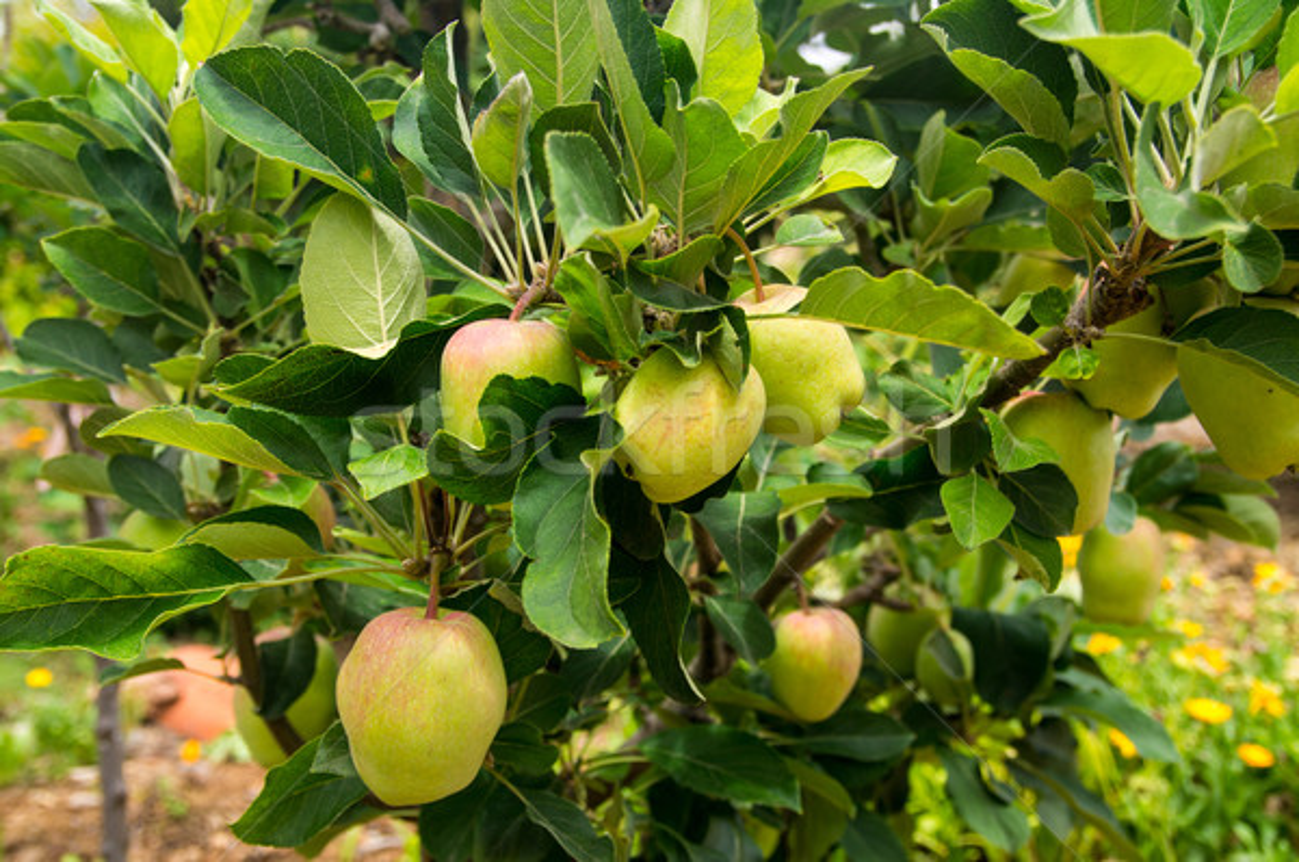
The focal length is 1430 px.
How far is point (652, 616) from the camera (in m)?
0.544
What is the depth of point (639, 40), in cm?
51.0
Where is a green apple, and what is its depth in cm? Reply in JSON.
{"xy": [421, 702], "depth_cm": 51.0}
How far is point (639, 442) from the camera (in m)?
0.481
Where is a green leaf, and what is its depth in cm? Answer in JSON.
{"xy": [351, 373], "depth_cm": 50.9}
